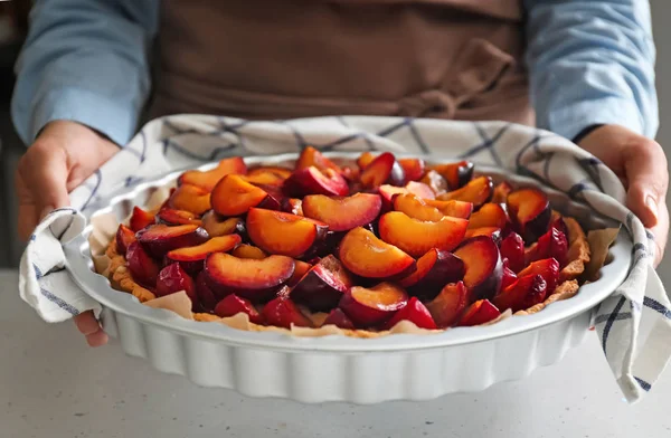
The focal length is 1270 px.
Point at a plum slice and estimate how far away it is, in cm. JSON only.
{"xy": [247, 275], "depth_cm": 70.1}
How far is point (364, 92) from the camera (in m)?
0.986
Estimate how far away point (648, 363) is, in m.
0.695
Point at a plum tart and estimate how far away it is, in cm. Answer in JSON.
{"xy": [347, 248], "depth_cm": 72.5}
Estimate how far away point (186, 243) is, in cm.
74.0
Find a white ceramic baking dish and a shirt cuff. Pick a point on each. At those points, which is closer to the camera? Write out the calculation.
White ceramic baking dish: at (347, 354), depth ≈ 64.4 cm
Shirt cuff: at (84, 114), depth ≈ 91.1 cm
Comparison: 64.4 < 91.1
Answer: white ceramic baking dish
